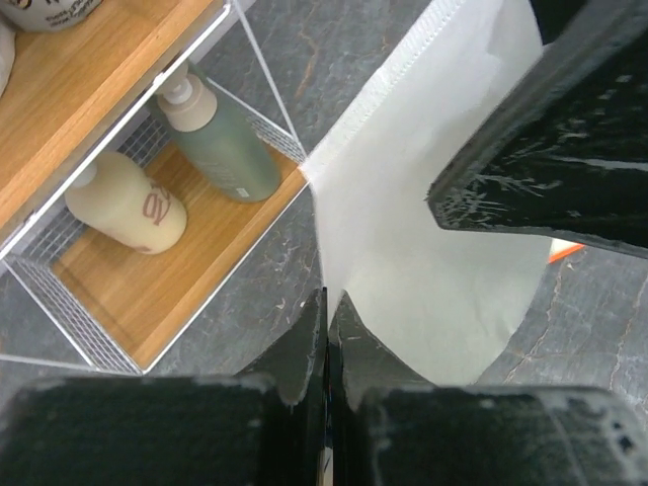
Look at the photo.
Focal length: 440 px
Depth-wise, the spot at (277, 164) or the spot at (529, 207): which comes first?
the spot at (529, 207)
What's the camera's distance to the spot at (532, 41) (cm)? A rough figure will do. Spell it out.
fifteen centimetres
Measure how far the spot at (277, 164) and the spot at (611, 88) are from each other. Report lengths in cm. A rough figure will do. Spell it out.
forty-seven centimetres
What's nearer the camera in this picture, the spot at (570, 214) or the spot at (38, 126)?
the spot at (570, 214)
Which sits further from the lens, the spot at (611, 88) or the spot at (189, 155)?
the spot at (189, 155)
